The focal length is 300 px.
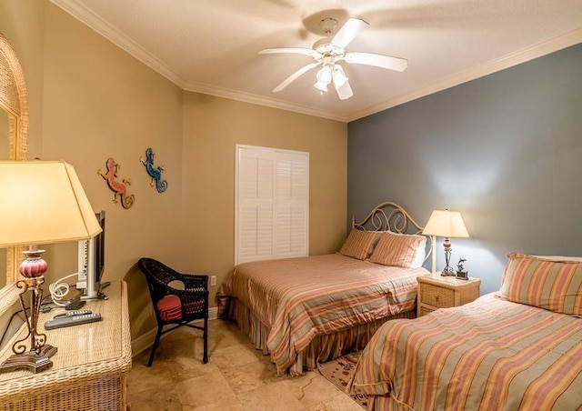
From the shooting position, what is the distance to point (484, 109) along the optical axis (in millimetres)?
2967

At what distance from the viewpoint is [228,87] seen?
11.6 feet

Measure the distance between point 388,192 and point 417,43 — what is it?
1892 mm

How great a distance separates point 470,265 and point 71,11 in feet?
13.2

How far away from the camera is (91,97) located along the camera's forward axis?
2248 millimetres

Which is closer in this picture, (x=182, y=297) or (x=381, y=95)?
(x=182, y=297)

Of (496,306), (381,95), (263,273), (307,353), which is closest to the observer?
(496,306)

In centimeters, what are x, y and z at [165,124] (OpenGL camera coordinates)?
(-132, 86, -313)

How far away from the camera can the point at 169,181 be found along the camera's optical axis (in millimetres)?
3215

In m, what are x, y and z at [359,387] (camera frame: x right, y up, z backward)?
(0.42, -1.11, -1.81)

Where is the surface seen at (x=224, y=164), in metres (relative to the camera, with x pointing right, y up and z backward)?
(-0.82, 0.51, -3.65)

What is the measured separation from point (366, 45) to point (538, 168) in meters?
1.85

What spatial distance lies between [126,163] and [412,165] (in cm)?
314

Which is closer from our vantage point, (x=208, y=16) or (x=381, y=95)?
(x=208, y=16)

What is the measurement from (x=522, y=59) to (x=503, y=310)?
224 cm

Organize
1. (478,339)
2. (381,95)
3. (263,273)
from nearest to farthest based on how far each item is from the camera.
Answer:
(478,339) < (263,273) < (381,95)

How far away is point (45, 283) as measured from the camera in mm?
1876

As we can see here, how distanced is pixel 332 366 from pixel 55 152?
104 inches

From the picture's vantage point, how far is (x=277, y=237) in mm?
4039

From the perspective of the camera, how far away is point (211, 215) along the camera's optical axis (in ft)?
11.8

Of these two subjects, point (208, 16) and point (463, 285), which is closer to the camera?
point (208, 16)

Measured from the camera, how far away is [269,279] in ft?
9.34

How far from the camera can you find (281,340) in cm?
235
